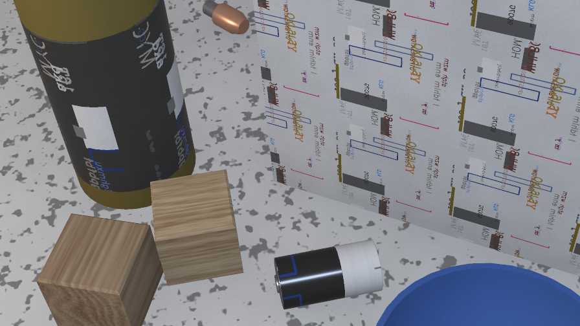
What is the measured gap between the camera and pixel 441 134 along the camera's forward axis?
1.333 ft

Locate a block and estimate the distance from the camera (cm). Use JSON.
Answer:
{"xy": [195, 228], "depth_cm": 42.0}

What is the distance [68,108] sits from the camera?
432 mm

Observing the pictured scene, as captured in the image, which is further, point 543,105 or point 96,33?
point 96,33

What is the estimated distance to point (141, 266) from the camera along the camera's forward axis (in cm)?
41.8

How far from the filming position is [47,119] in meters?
0.538

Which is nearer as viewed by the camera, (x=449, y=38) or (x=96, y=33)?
(x=449, y=38)

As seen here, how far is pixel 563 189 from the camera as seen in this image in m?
0.397

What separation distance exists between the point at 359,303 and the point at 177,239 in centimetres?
9.6

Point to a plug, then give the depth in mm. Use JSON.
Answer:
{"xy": [226, 17], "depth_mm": 574}

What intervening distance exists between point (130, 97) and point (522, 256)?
214mm

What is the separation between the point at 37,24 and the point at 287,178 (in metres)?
0.161

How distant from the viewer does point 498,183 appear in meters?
0.413

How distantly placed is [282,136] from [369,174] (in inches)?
1.98

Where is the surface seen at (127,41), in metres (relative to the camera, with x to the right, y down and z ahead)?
(-0.076, -0.057, 0.404)

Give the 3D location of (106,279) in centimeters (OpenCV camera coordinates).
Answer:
(-8.5, 5.4, 40.0)

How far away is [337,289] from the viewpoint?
0.419 metres

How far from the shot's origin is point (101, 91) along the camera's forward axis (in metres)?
0.418

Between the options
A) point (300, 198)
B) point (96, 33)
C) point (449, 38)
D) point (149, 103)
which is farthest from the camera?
point (300, 198)

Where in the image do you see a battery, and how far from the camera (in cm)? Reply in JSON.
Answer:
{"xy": [328, 273], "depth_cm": 41.7}
